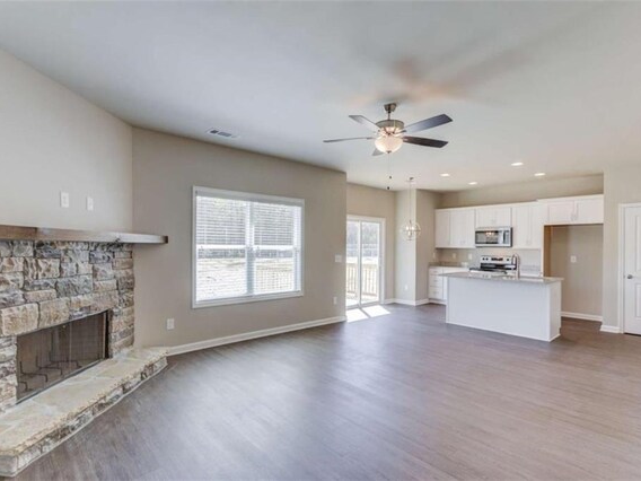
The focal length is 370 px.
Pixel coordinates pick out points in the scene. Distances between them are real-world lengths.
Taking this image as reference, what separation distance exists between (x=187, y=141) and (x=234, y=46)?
2506 mm

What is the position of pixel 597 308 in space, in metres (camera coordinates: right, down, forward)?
(5.19, 1.28, 6.91)

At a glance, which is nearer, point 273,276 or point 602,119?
point 602,119

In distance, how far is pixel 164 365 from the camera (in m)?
4.11

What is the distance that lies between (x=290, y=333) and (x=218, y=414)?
274 centimetres

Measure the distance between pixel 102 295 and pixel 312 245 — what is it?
3243 millimetres

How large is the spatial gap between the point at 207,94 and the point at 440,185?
6031 mm

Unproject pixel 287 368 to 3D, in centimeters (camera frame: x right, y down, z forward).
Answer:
(-37, 144, 414)

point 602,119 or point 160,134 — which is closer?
point 602,119

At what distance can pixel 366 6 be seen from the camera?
2.09m

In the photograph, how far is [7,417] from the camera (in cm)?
256

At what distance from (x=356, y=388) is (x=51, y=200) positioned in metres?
3.20

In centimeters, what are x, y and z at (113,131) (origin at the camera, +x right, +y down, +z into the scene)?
(-224, -118, 400)

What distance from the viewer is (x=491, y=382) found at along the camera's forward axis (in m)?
3.77

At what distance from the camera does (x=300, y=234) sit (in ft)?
19.8

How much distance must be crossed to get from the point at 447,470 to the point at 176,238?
12.6ft

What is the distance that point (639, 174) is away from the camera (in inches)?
225

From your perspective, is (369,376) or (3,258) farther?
(369,376)

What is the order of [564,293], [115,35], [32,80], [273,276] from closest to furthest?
[115,35] → [32,80] → [273,276] → [564,293]

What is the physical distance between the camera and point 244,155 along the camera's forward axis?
17.5 ft

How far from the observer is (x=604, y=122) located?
391 centimetres

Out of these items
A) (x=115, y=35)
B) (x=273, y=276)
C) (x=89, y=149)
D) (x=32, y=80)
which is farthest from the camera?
(x=273, y=276)

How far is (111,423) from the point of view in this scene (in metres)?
2.85
